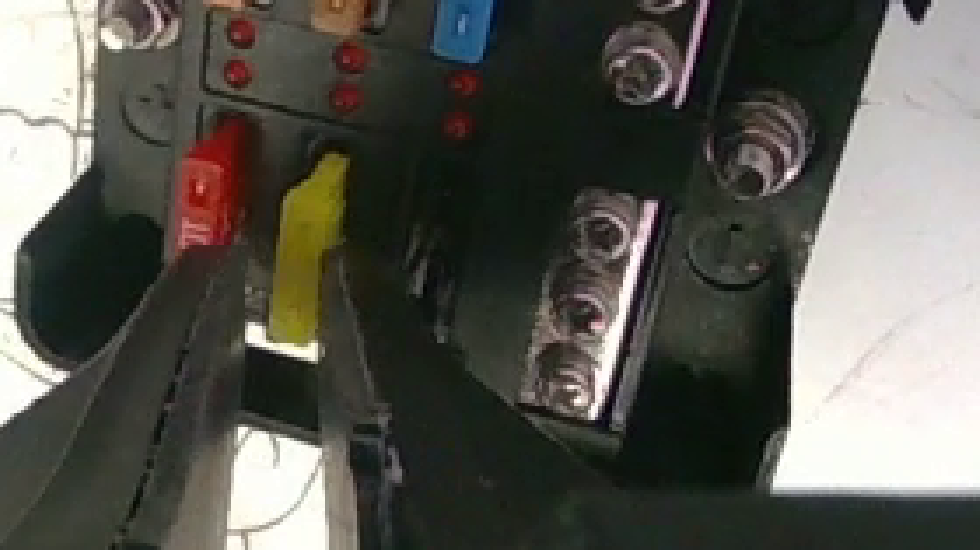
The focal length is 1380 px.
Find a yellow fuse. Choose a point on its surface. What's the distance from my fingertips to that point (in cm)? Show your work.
Where the fingertips would meet: pixel (245, 280), depth ≈ 14.9 cm
Yellow fuse: pixel (313, 208), depth ≈ 15.1 cm
Forward = object depth − fingertip depth = 15.1 − 14.9 = 0.2 cm
Right of the fingertips ≈ 0.7 cm
Down from the fingertips ≈ -0.8 cm
Straight-line distance = √(forward² + right² + down²) = √(0.2² + 0.7² + (-0.8)²) = 1.1 cm
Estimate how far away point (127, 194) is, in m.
0.168
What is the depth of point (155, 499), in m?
0.085
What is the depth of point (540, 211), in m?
0.151
